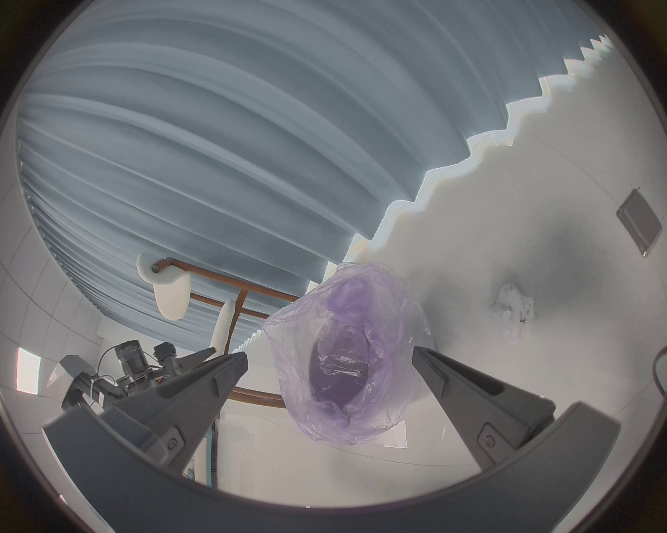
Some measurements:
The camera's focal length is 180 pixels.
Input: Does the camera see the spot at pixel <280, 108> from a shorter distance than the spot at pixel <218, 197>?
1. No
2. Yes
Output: 2
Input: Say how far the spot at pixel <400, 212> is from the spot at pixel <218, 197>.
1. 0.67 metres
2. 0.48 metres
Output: 1
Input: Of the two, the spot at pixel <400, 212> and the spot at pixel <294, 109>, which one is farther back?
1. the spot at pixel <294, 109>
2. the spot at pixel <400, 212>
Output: 2
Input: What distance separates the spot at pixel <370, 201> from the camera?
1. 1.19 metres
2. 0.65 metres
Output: 2
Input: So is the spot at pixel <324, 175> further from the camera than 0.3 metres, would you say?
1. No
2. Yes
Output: 2
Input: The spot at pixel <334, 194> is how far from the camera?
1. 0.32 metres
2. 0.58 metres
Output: 2
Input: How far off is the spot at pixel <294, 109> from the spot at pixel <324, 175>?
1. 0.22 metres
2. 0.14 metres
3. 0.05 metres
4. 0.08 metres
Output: 1
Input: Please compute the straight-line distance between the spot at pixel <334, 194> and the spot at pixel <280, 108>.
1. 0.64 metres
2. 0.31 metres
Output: 2
